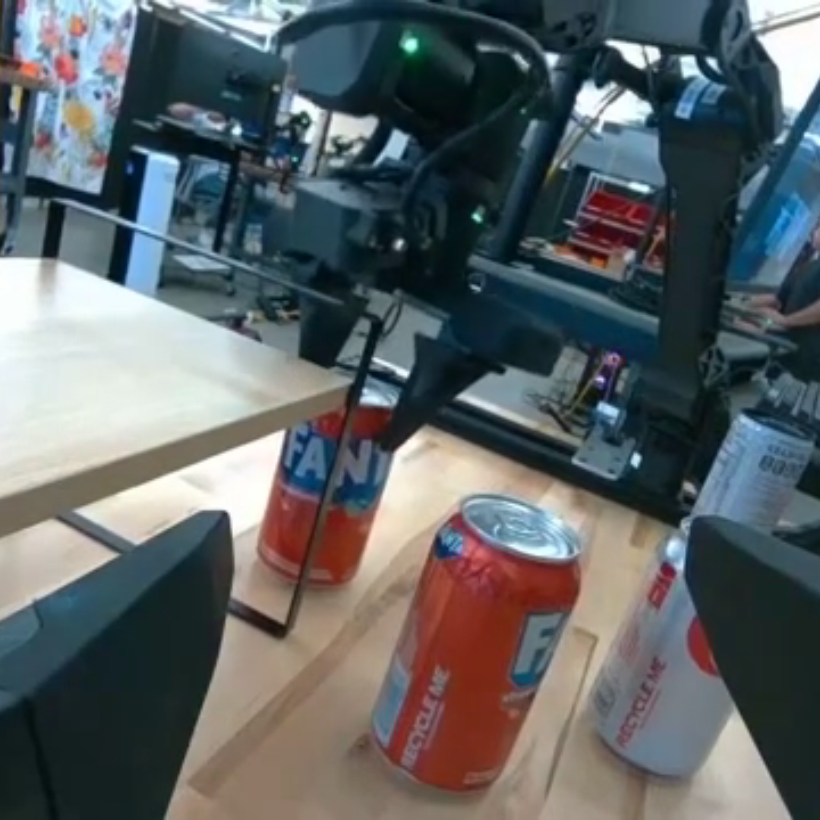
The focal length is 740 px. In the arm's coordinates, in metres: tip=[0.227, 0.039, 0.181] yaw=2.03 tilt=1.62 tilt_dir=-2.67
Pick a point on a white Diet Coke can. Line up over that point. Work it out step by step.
White Diet Coke can: pixel (745, 493)
Spot straight below the gripper: (359, 818)
Gap right in the image ≈ 0.211 m
Gap up in the image ≈ 0.285 m
Image right, in the arm's axes = (cos(yaw), sin(yaw)) = (cos(2.03), sin(2.03)) = (-0.443, 0.896)
Image up, in the arm's axes = (-sin(yaw), cos(yaw)) = (-0.896, -0.443)
Move = gap right · image right + gap up · image up = 0.211 · (-0.443, 0.896) + 0.285 · (-0.896, -0.443) = (-0.349, 0.063) m
Target = tip + move = (0.227, 0.039) + (-0.349, 0.063) = (-0.122, 0.102) m
Distance to move = √((-0.349)² + 0.063²) = 0.355 m
Lined up to begin with (within 0.02 m)? 0.355 ≥ 0.02, so no
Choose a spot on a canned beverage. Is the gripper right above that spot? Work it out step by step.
Canned beverage: pixel (306, 458)
Spot straight below the gripper: (359, 818)
Gap right in the image ≈ -0.030 m
Gap up in the image ≈ 0.303 m
Image right, in the arm's axes = (cos(yaw), sin(yaw)) = (cos(2.03), sin(2.03)) = (-0.443, 0.896)
Image up, in the arm's axes = (-sin(yaw), cos(yaw)) = (-0.896, -0.443)
Move = gap right · image right + gap up · image up = -0.030 · (-0.443, 0.896) + 0.303 · (-0.896, -0.443) = (-0.258, -0.161) m
Target = tip + move = (0.227, 0.039) + (-0.258, -0.161) = (-0.031, -0.122) m
Distance to move = √((-0.258)² + (-0.161)²) = 0.304 m
Lined up (within 0.02 m)? 0.304 ≥ 0.02, so no
